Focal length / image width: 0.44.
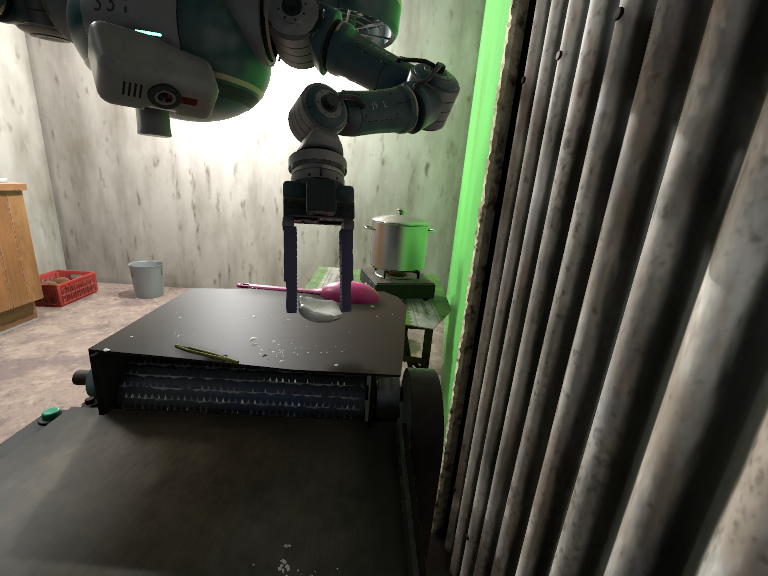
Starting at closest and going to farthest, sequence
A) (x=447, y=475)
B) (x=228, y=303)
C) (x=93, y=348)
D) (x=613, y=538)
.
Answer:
(x=93, y=348) < (x=613, y=538) < (x=228, y=303) < (x=447, y=475)

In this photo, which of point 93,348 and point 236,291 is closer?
point 93,348

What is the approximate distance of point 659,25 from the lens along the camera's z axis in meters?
0.37

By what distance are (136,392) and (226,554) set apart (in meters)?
0.23

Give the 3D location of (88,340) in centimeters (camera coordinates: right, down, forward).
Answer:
(-176.5, 31.4, 210.6)

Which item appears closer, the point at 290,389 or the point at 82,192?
the point at 290,389

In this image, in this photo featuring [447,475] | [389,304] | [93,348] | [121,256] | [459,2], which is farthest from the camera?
[121,256]

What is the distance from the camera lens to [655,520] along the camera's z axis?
34.1 cm

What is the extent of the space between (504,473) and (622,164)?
23.19 inches

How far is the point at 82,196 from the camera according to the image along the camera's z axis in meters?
2.93

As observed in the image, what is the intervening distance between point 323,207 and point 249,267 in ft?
9.77

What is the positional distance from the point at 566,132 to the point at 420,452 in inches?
19.83

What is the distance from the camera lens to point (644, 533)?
13.75 inches

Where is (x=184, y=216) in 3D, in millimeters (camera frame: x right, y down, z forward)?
(-1695, -608, 2997)

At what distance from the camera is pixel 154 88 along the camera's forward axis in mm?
459

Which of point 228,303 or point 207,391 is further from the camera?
point 228,303

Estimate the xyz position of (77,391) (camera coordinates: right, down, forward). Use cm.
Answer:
(-142.0, 47.9, 163.4)

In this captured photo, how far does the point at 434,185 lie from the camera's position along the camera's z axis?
2.98 metres

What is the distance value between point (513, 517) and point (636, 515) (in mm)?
342

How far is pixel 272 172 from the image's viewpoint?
2.92 m

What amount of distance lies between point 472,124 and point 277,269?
6.484 ft

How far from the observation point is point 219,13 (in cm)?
50.2

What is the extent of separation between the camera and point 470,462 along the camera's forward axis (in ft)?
2.90
